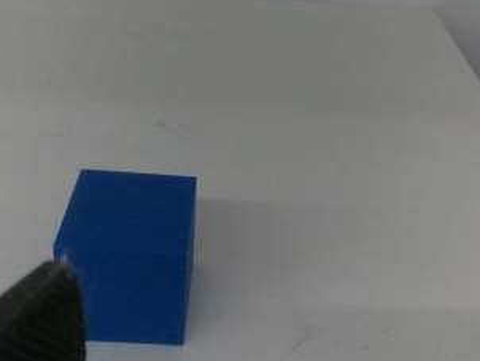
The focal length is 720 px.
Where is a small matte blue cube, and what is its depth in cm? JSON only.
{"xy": [124, 242], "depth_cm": 27.2}
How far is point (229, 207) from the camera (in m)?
0.381
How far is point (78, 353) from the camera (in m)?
0.114
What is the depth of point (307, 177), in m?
0.412
